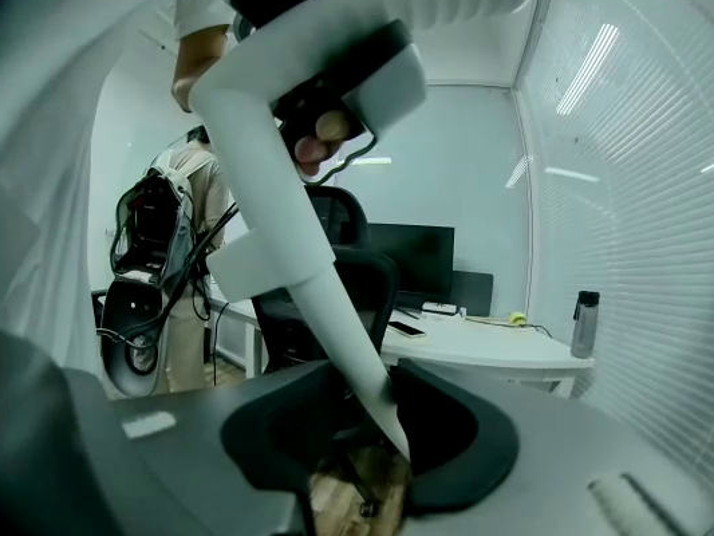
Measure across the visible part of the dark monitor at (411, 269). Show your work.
Actual size ≈ 36.7 cm
Endpoints: (411, 225), (411, 296)
Apparent size = 296 - 225 = 71 px
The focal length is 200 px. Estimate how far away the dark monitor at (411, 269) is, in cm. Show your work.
Distance = focal length × actual size / apparent size = 200 × 36.7 / 71 = 103.4 cm
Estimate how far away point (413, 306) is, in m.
1.021
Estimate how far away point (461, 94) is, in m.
1.180
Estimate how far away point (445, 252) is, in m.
0.989
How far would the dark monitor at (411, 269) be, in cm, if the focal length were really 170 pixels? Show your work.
Distance = focal length × actual size / apparent size = 170 × 36.7 / 71 = 87.9 cm
